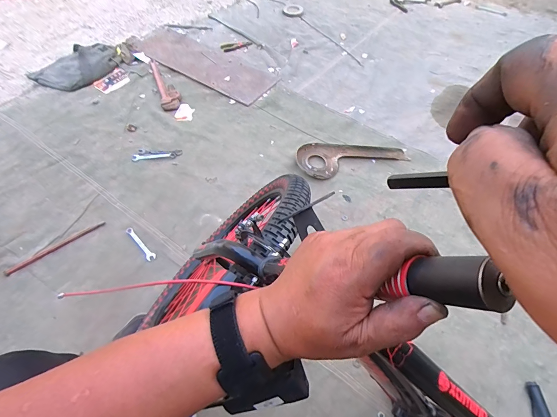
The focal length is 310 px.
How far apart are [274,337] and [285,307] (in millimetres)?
23

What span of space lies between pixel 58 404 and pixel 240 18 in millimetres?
1802

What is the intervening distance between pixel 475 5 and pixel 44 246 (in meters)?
2.623

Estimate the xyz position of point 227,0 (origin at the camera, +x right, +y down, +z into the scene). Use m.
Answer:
(-0.279, -1.146, 1.718)

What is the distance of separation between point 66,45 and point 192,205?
1134 mm

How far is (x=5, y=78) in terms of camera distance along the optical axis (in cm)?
122.7

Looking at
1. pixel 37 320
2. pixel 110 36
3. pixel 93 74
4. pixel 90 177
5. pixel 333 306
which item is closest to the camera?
pixel 333 306

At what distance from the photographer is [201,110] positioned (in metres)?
1.285

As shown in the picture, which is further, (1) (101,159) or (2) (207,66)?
(2) (207,66)

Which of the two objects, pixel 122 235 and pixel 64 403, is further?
pixel 122 235

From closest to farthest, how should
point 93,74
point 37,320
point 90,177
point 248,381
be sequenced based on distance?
1. point 248,381
2. point 37,320
3. point 90,177
4. point 93,74

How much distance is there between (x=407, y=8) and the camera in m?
1.842

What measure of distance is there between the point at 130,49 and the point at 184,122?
1.479ft

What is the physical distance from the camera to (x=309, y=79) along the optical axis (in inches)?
56.50

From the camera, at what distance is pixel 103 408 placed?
0.205 metres

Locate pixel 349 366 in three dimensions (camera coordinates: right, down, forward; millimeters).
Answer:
(181, 407, 802)

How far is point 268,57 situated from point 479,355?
1404 millimetres

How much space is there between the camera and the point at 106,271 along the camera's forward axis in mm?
907

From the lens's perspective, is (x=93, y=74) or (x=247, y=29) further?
(x=247, y=29)

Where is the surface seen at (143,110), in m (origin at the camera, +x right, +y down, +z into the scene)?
(-0.534, -0.387, 1.233)

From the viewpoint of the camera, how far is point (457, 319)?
0.872 meters

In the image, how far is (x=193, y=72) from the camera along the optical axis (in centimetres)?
135.6

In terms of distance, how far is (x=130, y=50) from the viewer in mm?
1340
